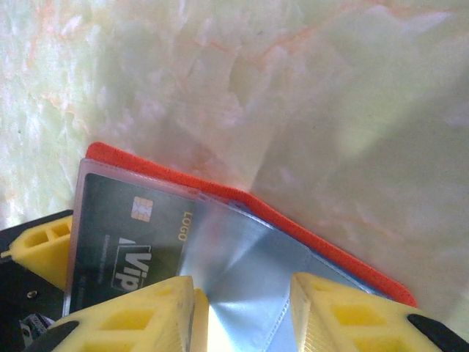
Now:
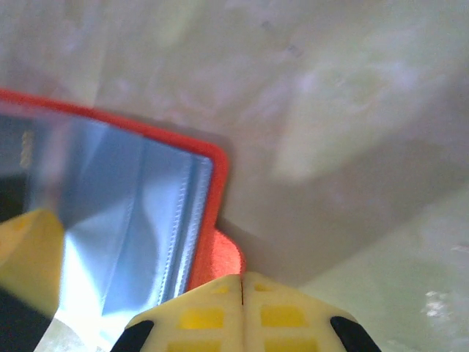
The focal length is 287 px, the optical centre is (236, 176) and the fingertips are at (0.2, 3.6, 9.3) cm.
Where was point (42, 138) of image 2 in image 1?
[200, 219]
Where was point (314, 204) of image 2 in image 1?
out of view
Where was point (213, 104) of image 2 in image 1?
[401, 229]
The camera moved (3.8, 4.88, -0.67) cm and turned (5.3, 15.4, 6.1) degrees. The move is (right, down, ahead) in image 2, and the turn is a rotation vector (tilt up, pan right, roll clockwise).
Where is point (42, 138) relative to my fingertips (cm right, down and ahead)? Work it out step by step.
In image 1: (200, 219)
Lens distortion: small
Corrected for the turn = (200, 219) rotated by (-5.3, -15.4, -6.1) degrees = (122, 259)
Disparity in y = 259 - 138 = 121 px
Pixels from centre = 259 - 176 = 83 px
Depth = (focal length · move down - pixels from centre · move ahead) / disparity = (287 · 4.88 - 83 · (-0.67)) / 121 = (1400.56 - (-55.61)) / 121 = 1456.17 / 121 = 12.0 cm
Right of the camera = (x - centre x) · depth / focal length = (42 - 236) · 12.0 / 287 = -8.1 cm
Down from the camera = (y - centre y) · depth / focal length = (138 - 176) · 12.0 / 287 = -1.6 cm
From the fingertips = (right, down, depth) - fingertips = (-8.1, -1.6, 12.0) - (0.2, 3.6, 9.3) = (-8.3, -5.2, 2.7) cm
If I closed now, would that point be between the fingertips? no
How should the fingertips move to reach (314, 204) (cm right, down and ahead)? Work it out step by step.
In image 1: out of view, so can't triangulate
Estimated depth ≈ 9.9 cm
Right of the camera = (x - centre x) · depth / focal length = (314 - 236) · 9.9 / 287 = 2.7 cm
Down from the camera = (y - centre y) · depth / focal length = (204 - 176) · 9.9 / 287 = 1.0 cm
From the fingertips = (right, down, depth) - fingertips = (2.7, 1.0, 9.9) - (0.2, 3.6, 9.3) = (2.5, -2.6, 0.6) cm
If I closed now, would that point be between the fingertips? no
